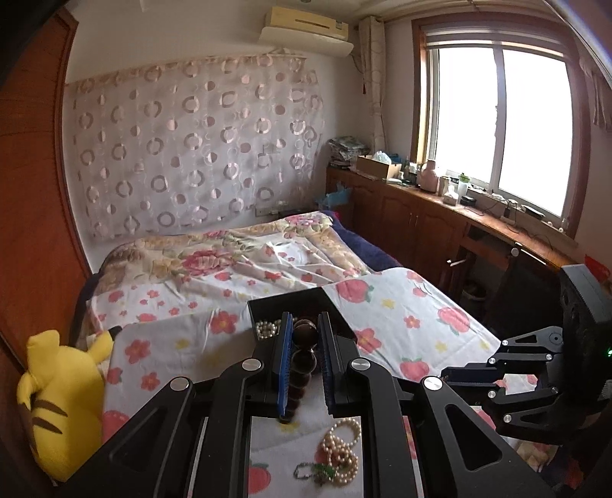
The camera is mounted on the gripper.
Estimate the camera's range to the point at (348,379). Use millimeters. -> around 74 mm
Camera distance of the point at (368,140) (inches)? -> around 80.8 in
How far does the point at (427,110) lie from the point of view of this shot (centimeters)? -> around 154.7 cm
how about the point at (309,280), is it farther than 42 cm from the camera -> yes
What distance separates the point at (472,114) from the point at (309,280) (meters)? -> around 1.821 m
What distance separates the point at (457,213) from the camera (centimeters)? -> around 117.3 cm
